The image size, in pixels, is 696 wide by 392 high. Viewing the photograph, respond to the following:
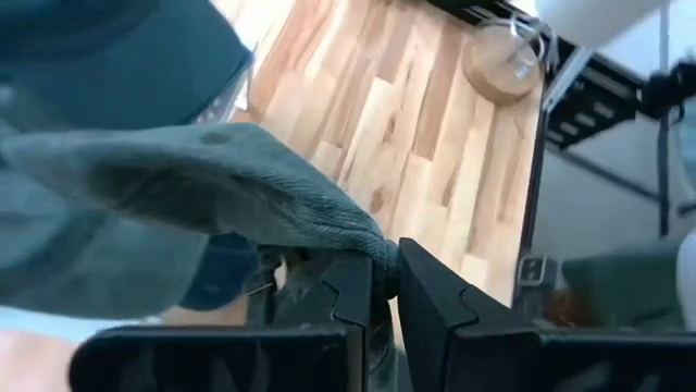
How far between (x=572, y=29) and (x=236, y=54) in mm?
431

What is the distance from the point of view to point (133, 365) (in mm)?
35

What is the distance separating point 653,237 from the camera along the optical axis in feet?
6.046

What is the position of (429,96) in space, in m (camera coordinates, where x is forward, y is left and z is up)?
(0.594, -0.133, 0.173)

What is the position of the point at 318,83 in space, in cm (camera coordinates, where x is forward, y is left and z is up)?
(54.0, 4.9, 17.7)

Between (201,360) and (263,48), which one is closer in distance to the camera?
(201,360)

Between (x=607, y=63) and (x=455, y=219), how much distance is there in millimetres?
510

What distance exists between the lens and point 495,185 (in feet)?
1.923

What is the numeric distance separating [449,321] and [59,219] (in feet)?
0.912

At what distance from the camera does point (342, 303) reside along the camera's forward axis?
66 millimetres

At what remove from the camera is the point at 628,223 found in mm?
1817

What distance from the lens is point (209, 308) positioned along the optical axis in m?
0.400

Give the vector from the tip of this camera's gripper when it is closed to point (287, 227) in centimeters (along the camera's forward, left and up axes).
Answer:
(0.3, 3.0, 1.0)

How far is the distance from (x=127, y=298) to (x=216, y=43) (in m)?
0.221

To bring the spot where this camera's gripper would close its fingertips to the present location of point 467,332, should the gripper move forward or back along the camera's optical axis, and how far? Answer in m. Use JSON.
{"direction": "back", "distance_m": 0.054}

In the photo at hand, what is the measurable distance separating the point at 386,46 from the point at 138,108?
1.431ft

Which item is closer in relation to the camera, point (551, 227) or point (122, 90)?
point (122, 90)

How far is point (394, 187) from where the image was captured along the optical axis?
1.743 feet

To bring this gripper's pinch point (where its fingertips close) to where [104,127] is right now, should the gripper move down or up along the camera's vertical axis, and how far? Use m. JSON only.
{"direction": "up", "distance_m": 0.075}

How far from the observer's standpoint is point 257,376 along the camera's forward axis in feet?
0.116

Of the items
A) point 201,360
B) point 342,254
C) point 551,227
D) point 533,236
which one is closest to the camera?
point 201,360

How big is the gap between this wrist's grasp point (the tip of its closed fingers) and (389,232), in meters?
0.406

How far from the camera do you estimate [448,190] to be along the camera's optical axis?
0.558 m

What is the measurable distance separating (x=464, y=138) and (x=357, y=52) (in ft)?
0.749

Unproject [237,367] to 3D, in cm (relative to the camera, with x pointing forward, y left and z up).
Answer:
(3.5, 1.1, -1.7)

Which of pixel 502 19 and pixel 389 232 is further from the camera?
pixel 502 19

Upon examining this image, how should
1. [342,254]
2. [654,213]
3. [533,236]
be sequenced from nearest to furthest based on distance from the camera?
[342,254], [533,236], [654,213]
